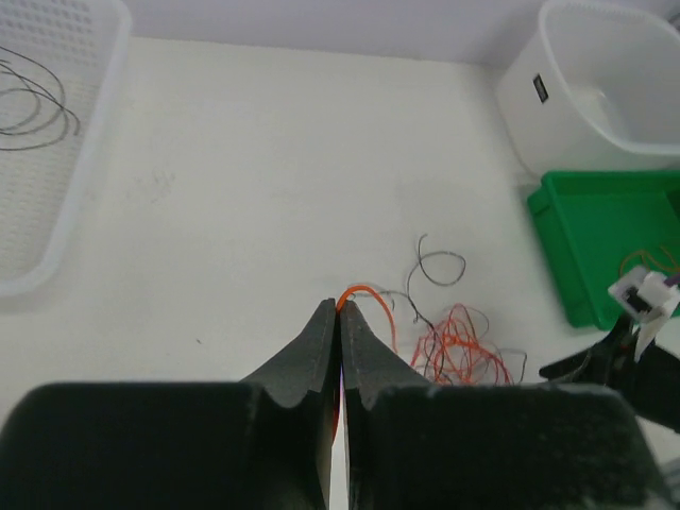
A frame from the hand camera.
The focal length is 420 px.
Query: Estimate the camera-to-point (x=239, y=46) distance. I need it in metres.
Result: 0.618 meters
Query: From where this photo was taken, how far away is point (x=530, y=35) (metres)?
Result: 0.711 meters
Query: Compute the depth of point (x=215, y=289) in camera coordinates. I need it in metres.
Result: 0.484 meters
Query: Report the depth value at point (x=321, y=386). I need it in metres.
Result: 0.076 meters
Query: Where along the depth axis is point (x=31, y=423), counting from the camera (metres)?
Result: 0.032 meters
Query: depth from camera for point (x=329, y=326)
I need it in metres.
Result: 0.114 meters
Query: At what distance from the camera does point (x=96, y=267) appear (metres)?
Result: 0.458 meters
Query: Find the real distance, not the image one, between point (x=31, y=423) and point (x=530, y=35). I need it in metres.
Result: 0.880 meters
